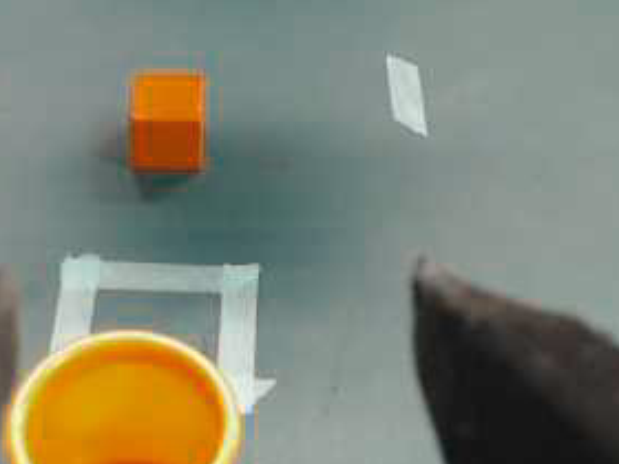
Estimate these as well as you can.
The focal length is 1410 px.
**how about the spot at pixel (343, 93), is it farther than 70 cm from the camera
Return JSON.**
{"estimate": false}

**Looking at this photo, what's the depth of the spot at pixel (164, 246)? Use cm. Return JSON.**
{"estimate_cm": 48.1}

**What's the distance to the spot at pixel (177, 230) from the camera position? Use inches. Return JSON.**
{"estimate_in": 19.2}

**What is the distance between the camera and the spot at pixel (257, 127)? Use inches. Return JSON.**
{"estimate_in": 20.8}

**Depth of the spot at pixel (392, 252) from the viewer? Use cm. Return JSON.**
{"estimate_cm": 48.6}

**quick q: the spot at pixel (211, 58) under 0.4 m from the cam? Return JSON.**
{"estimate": false}

